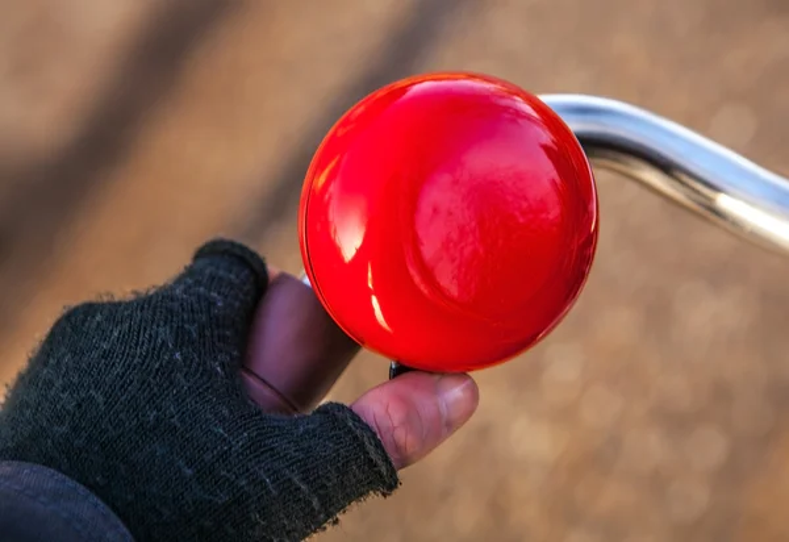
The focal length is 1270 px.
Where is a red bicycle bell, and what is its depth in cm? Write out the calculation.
Location: (449, 222)
Edge pixels: (335, 320), (562, 123)
Apparent size = √((562 - 335)² + (320 - 123)²) = 301 px
Real size ≈ 7.9 cm
Depth = focal length · real size / apparent size = 1270 · 7.9 / 301 = 33.3 cm
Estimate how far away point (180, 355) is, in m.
0.400
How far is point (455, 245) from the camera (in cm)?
33.0
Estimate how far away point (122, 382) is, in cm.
39.2
